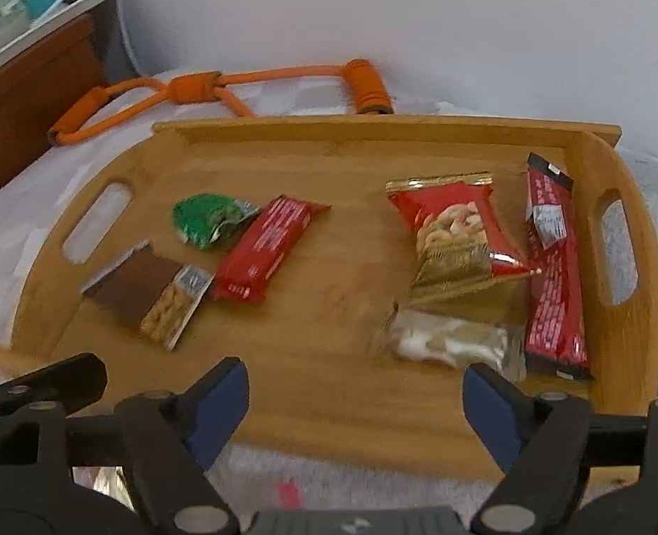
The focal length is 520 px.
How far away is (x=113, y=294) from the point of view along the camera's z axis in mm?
289

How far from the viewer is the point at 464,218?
254 mm

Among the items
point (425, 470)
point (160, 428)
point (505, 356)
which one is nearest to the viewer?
point (160, 428)

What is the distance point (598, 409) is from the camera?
202mm

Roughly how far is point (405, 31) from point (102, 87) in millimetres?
428

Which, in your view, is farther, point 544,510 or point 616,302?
point 616,302

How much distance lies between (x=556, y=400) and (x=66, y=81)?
26.84 inches

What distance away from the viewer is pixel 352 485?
0.708 ft

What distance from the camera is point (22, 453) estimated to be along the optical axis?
3.01 inches

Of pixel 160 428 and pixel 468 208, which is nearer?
pixel 160 428

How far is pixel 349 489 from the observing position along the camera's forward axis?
0.704 ft

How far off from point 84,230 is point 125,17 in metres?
0.47

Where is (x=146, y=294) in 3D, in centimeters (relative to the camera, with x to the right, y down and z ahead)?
(-10.4, 1.6, 28.8)

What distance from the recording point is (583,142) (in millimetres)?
317

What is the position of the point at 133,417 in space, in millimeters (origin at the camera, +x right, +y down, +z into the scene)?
(-35, 27, 86)

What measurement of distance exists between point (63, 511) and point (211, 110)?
1.580ft

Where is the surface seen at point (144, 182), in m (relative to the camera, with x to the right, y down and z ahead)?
(-0.141, -0.063, 0.379)

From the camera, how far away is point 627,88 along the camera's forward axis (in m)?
0.34

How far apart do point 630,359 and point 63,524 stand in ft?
0.72

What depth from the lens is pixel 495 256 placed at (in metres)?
0.24

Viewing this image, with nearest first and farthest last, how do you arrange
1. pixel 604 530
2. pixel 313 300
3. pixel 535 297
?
pixel 604 530 → pixel 535 297 → pixel 313 300

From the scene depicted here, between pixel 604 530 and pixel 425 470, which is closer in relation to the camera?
pixel 604 530

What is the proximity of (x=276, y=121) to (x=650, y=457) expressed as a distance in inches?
14.56
